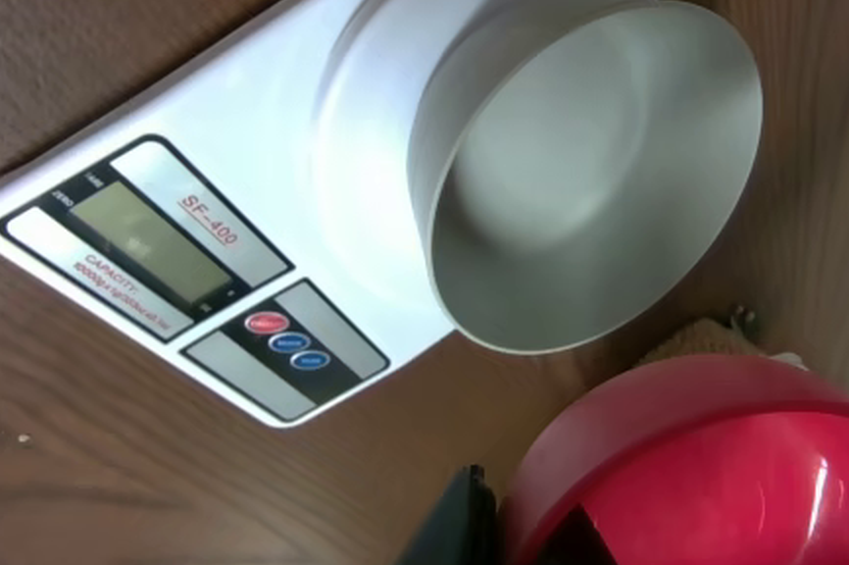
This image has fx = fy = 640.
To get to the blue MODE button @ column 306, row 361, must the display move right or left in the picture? right
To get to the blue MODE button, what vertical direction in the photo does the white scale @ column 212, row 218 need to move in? down
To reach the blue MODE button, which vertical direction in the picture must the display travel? down
